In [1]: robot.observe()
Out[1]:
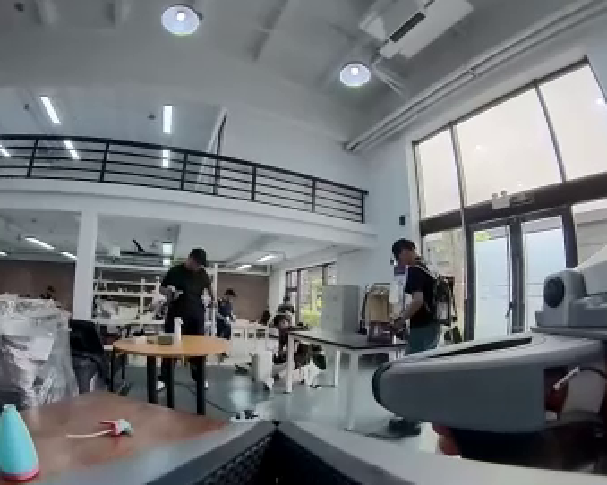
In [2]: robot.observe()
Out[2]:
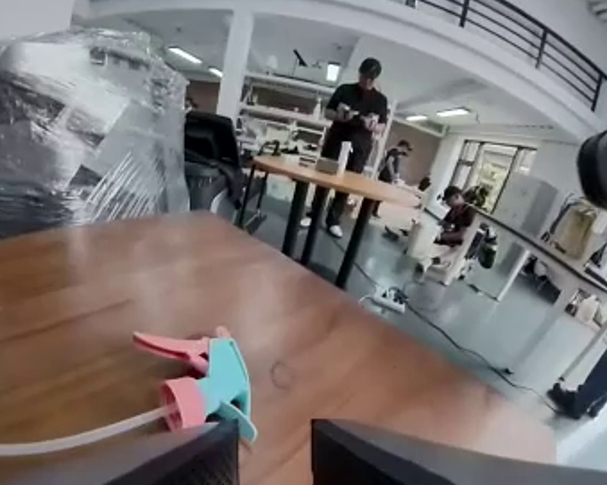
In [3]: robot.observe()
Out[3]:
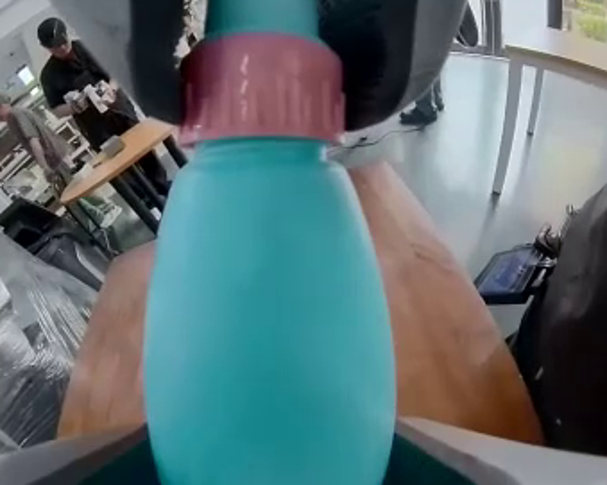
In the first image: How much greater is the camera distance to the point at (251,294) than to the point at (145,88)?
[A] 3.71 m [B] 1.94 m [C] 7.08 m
[B]
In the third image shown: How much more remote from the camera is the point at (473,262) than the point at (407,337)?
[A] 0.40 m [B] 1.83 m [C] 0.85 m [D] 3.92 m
[C]
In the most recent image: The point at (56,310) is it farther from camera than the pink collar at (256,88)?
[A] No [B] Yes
[B]
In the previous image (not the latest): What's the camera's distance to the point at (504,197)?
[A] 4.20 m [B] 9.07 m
[A]
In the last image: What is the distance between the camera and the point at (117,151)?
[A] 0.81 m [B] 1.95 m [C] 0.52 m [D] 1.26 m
[D]
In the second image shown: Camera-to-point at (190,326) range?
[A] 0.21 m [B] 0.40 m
[A]
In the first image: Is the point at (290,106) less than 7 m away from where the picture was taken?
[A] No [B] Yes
[B]
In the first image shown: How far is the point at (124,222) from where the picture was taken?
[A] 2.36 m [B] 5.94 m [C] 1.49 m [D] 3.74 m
[D]
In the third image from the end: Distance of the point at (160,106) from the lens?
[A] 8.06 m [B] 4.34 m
[B]
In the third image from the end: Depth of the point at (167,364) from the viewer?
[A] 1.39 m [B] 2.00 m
[B]
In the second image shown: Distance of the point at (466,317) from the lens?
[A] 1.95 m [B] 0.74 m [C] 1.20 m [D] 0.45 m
[A]
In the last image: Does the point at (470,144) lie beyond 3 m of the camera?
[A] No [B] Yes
[A]
